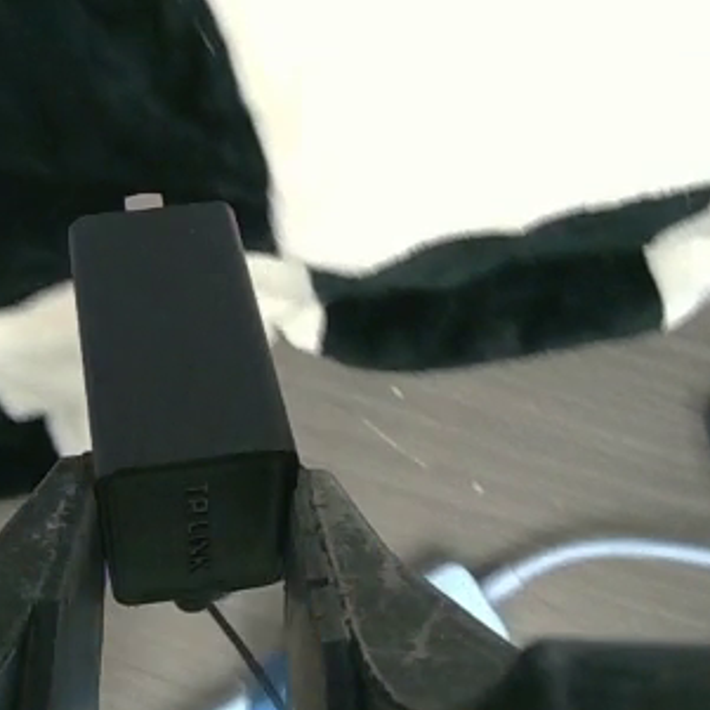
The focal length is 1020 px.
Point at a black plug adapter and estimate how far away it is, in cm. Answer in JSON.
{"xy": [189, 425], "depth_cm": 12.6}
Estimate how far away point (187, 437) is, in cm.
12.5
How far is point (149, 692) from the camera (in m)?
0.46
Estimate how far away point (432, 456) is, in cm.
45.9
